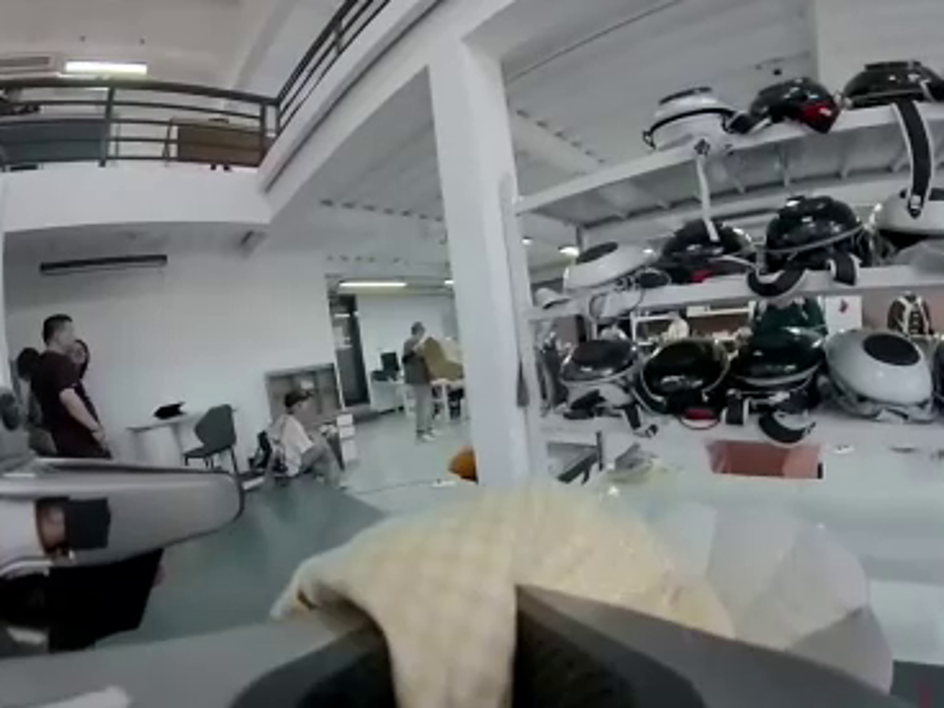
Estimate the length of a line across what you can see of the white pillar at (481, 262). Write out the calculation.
Real size ≈ 28.2 cm
Edge pixels: (452, 266), (523, 258)
Size in pixels = √((523 - 452)² + (266 - 258)²) = 71 px
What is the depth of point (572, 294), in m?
1.308
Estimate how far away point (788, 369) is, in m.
0.994
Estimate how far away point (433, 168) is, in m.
2.874
